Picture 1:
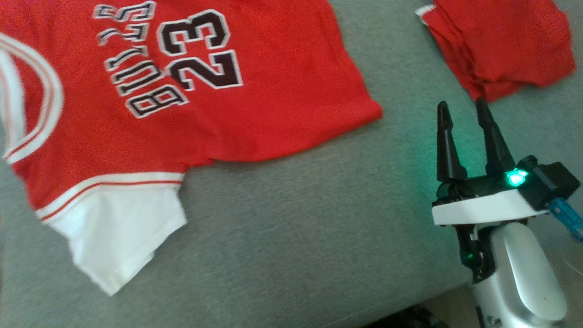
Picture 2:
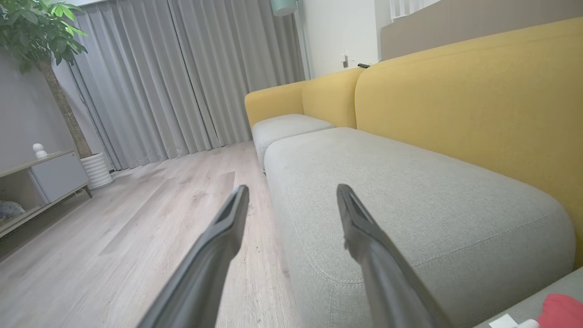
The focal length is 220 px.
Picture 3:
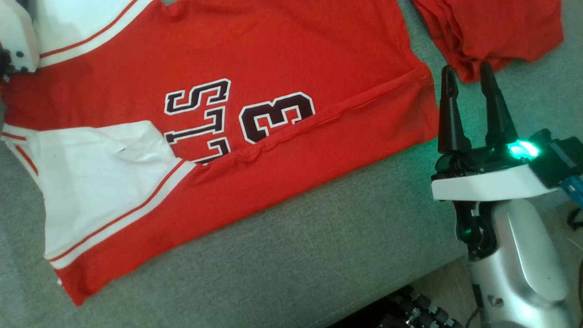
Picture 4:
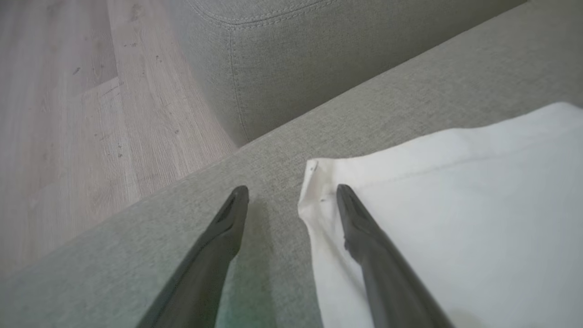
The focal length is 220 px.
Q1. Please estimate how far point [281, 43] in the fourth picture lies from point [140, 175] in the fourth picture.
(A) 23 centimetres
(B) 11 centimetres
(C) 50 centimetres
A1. (C) 50 centimetres

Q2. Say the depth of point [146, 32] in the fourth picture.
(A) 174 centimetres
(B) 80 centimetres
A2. (B) 80 centimetres

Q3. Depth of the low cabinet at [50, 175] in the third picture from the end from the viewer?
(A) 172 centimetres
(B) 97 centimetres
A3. (A) 172 centimetres

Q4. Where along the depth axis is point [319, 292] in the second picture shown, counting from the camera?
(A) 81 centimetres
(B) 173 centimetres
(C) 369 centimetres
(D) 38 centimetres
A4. (D) 38 centimetres

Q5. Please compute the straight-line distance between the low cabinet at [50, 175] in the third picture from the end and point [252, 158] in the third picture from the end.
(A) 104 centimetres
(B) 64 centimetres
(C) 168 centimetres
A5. (C) 168 centimetres

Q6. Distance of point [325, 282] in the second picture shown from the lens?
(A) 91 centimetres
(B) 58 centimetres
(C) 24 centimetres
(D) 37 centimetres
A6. (D) 37 centimetres

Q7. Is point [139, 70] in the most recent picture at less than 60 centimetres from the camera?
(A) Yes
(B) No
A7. (B) No

